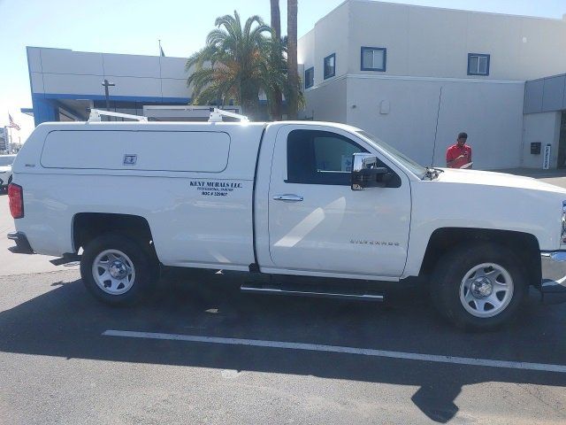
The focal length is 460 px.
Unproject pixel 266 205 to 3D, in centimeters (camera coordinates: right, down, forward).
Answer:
(-17, -7, 465)

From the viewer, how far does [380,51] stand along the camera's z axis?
22.8m

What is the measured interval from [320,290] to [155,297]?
7.39 ft

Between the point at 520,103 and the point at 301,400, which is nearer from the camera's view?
the point at 301,400

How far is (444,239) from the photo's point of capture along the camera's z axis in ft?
15.2

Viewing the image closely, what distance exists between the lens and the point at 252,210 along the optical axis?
468 centimetres

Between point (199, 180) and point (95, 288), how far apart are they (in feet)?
5.95

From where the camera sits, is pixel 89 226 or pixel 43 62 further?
pixel 43 62

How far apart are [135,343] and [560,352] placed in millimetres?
3910

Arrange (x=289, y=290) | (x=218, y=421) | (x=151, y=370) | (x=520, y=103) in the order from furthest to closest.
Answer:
1. (x=520, y=103)
2. (x=289, y=290)
3. (x=151, y=370)
4. (x=218, y=421)

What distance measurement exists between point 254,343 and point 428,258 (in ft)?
6.48

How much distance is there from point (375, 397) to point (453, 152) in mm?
6544

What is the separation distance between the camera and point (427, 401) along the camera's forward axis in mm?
3402

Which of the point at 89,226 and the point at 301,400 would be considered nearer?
the point at 301,400

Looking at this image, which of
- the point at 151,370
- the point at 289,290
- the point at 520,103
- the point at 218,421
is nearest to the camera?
the point at 218,421

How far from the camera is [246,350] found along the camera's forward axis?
424 centimetres

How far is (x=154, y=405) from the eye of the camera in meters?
3.36

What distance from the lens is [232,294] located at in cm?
577

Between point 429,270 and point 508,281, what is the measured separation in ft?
2.49

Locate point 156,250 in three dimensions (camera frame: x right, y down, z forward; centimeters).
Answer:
(-138, 41, 503)

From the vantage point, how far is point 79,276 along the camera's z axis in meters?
6.68

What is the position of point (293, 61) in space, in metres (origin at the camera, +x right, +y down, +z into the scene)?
(0.45, -6.71, 20.47)

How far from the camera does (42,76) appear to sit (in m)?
25.4
